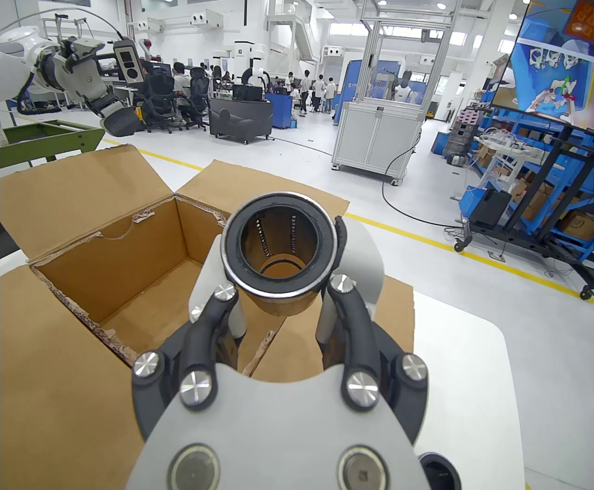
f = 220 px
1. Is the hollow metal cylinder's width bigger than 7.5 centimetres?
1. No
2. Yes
1. No
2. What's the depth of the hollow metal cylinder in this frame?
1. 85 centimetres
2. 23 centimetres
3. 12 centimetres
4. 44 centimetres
3. 12 centimetres
